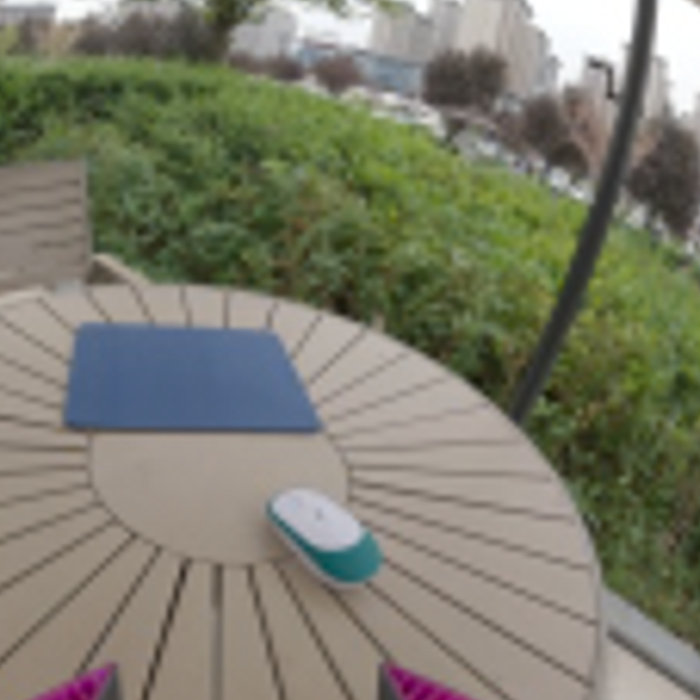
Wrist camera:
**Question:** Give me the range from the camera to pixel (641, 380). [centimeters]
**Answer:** 166.6 cm

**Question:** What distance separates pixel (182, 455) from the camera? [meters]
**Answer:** 0.456 m

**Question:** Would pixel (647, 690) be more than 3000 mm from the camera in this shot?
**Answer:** no

